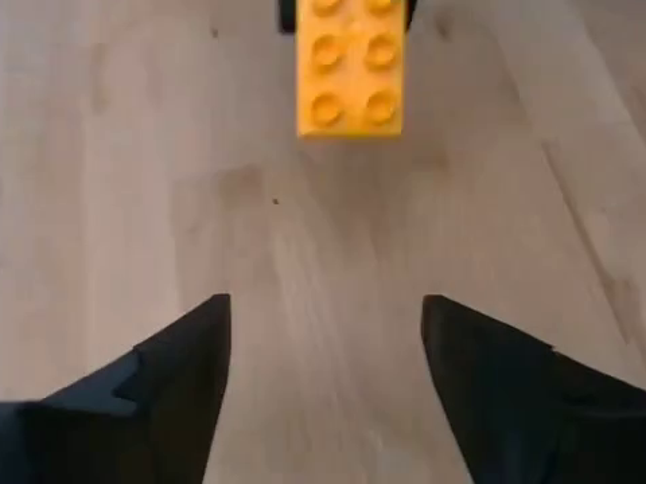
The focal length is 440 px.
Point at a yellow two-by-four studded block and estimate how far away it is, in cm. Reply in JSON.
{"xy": [350, 28], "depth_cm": 12.4}
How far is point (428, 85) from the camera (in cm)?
22.8
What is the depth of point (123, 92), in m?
0.243
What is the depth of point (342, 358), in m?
0.189
